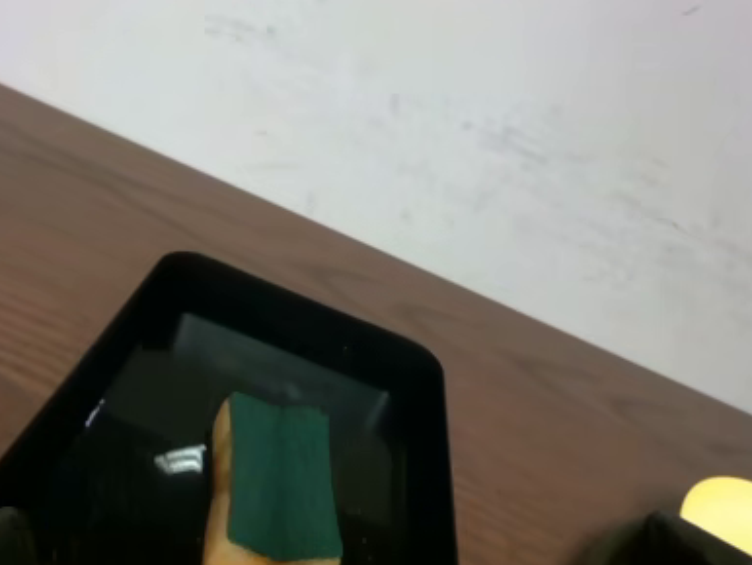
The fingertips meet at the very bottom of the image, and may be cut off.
Quick check: fingertips to the sponge seen at 273,486, along the approach axis, how far?
Still 14.8cm.
Do you need to move left to be aligned with the sponge seen at 273,486? Write 1 for yes and 0 for no.
1
Would you say the small tray seen at 417,454 is left or right of the gripper?
It's right for the small tray seen at 417,454.
Still short of the small tray seen at 417,454 after the jaws advance 9.2cm straight ahead? Write 1 for yes and 0 for no.
1
